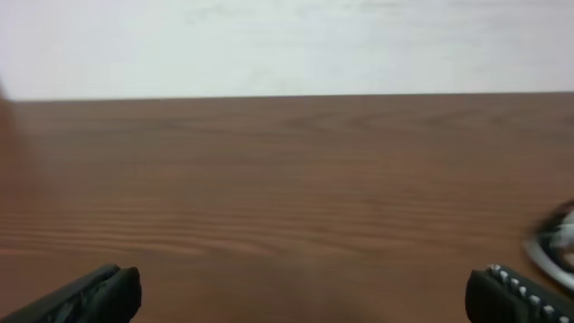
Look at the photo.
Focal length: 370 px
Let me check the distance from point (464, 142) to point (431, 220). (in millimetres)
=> roughly 167 mm
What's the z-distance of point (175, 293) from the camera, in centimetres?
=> roughly 29.3 cm
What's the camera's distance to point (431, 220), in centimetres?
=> roughly 34.2 cm
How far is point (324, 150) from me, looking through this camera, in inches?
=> roughly 18.1 in
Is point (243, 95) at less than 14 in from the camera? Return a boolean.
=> false
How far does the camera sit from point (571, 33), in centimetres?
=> roughly 52.3 cm
